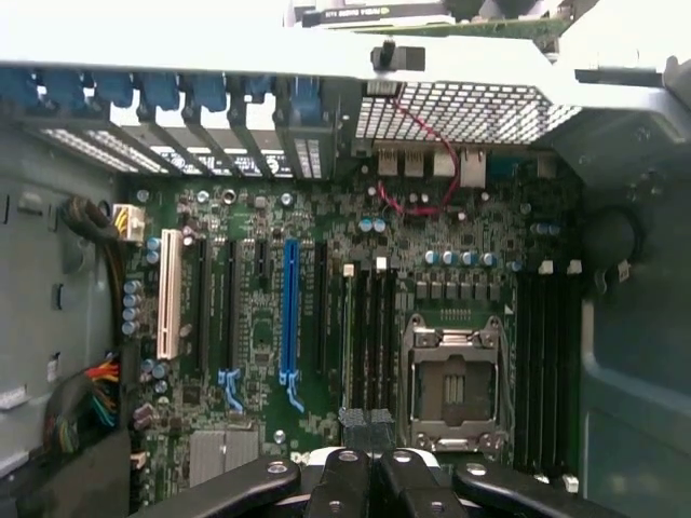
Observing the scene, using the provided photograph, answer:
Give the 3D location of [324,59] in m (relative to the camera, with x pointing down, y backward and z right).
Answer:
(-0.073, -0.150, -0.007)

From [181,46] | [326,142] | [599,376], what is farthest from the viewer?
[599,376]

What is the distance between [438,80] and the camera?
0.504 ft

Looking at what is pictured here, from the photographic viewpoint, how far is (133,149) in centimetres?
23.4

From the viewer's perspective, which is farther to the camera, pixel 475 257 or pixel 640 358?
pixel 475 257

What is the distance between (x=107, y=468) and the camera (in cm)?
24.1

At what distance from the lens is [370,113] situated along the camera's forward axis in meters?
0.224

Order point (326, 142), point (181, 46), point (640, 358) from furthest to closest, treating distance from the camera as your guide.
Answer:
point (640, 358), point (326, 142), point (181, 46)

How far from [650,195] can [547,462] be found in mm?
190

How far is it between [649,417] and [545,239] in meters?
0.128

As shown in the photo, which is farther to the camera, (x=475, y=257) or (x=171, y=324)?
(x=475, y=257)

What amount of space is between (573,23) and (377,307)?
210 millimetres

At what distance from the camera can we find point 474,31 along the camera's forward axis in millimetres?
249

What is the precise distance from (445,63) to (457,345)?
0.642ft

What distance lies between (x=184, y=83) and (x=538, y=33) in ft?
0.689

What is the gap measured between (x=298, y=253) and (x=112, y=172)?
13.5 centimetres

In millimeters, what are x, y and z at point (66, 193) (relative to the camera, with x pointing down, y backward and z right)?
(-40, -239, -158)

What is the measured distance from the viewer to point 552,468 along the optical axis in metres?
0.293

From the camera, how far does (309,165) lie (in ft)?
0.846

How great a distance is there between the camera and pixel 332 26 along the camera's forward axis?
0.244 meters

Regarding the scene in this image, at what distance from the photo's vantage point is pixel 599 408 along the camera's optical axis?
11.08 inches

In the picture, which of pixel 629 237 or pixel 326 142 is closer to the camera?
pixel 326 142

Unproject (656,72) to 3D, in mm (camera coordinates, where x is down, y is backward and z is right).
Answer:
(-78, -172, 128)
